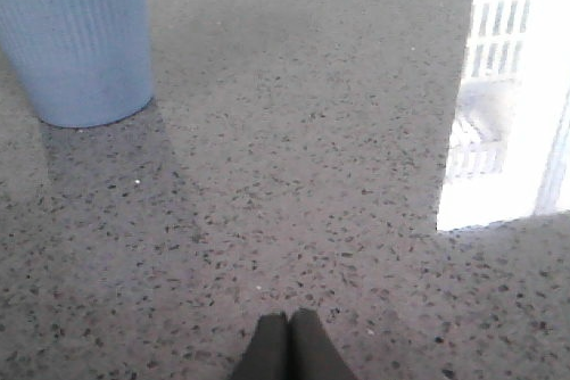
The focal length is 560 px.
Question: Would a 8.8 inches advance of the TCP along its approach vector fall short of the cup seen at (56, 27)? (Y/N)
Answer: N

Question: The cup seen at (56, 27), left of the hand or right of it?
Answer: Confirmed: left.

